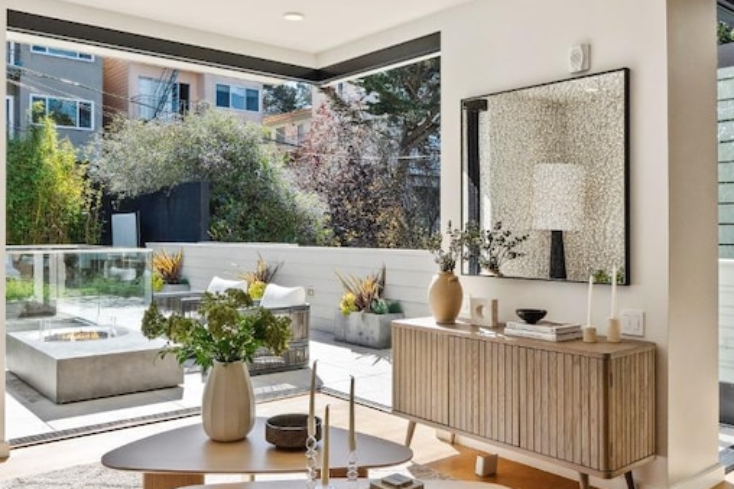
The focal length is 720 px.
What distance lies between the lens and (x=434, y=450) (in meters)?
4.02

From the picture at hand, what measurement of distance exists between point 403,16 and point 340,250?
10.9 feet

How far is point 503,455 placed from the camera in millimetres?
3906

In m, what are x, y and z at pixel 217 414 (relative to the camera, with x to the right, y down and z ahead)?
(-0.57, 0.65, 2.74)

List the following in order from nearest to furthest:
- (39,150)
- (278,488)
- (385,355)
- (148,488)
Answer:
(278,488), (148,488), (385,355), (39,150)

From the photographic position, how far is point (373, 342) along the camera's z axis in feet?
21.6

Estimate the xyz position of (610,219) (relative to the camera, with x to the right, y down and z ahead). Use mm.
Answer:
(1149, -117, 3411)

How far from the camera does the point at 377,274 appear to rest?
22.6 ft

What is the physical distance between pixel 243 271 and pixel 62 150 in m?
2.57

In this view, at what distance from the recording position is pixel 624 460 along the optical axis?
303 centimetres

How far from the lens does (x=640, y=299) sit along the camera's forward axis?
3.31 meters

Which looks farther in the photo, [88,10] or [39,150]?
[39,150]

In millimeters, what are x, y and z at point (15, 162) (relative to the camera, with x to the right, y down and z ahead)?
(-3853, -903, 7839)

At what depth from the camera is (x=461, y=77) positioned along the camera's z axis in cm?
418

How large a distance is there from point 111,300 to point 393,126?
3.89 m

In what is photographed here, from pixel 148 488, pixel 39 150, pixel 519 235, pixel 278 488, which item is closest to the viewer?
pixel 278 488

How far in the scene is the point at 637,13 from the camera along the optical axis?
3.29 meters

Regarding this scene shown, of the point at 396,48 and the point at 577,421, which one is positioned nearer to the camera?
the point at 577,421

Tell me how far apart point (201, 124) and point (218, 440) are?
7.11 meters

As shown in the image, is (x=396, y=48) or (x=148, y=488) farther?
(x=396, y=48)

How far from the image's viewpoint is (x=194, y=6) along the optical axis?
13.7 ft

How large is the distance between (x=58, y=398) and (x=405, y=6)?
3272mm

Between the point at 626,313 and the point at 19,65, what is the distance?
7.88m
